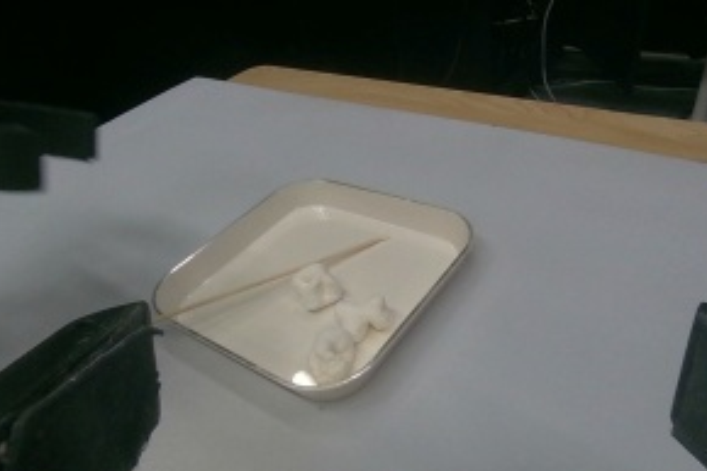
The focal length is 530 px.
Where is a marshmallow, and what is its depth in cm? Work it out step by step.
Location: (320, 291)
Opposite edges: (298, 298), (333, 275)
Size in the image = √((333 − 298)² + (298 − 275)²) = 42 px
Real size ≈ 2.4 cm
Depth = focal length × real size / size in the image = 530 × 2.4 / 42 = 30.3 cm
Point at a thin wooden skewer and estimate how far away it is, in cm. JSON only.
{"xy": [337, 257], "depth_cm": 33.1}
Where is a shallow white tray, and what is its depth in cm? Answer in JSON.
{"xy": [315, 218], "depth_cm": 36.7}
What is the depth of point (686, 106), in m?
1.597
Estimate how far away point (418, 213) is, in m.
0.332
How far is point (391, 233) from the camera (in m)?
0.341
